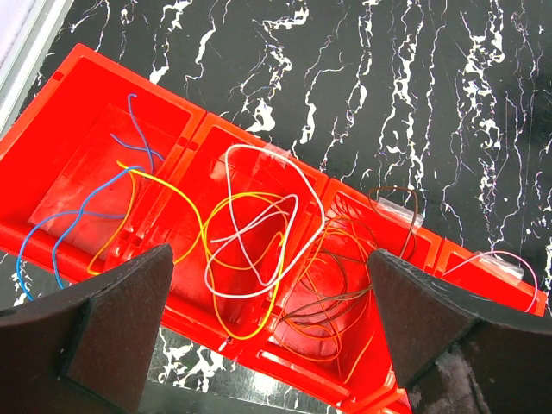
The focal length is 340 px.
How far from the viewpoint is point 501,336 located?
0.07m

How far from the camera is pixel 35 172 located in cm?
29.1

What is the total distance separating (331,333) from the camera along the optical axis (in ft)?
1.14

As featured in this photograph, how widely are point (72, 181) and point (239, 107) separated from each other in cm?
18.8

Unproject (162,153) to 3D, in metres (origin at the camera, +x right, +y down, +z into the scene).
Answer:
(-0.119, -0.059, 0.349)

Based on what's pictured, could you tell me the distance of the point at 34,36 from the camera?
1.152 ft

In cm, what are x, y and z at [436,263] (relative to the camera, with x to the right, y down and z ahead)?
(14.4, 4.8, 30.2)

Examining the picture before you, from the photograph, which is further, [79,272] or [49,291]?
[49,291]

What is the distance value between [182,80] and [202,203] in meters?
0.14

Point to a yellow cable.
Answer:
(169, 183)

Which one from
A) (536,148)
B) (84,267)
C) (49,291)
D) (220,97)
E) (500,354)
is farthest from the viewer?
(536,148)

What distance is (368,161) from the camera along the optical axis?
398mm

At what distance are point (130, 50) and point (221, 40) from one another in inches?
4.00

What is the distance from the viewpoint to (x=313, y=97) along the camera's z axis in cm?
40.1

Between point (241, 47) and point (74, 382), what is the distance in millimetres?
395

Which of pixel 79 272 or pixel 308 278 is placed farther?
pixel 308 278

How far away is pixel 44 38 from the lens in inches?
13.87

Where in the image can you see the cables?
(263, 255)

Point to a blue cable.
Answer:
(138, 129)

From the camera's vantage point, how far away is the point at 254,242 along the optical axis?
13.77 inches
